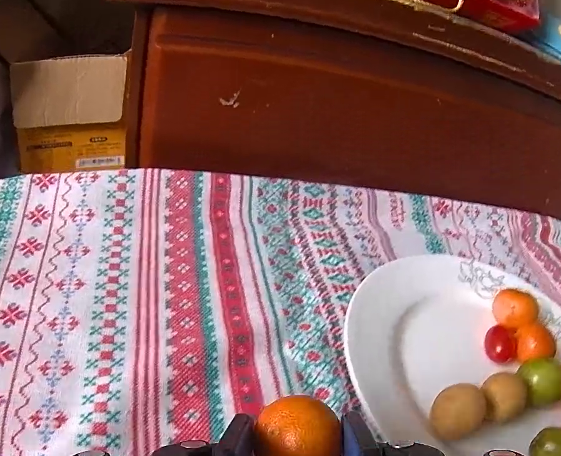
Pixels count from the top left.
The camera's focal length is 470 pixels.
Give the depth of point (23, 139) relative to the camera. Around 45.2 centimeters.
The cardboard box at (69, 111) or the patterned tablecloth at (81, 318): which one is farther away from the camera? The cardboard box.
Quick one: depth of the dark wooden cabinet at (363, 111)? Around 34.9 centimeters.
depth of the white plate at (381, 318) Around 26.0 centimeters.
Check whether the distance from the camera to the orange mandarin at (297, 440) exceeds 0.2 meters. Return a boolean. False
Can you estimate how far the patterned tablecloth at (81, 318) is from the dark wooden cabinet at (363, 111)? Around 24.7 centimeters.
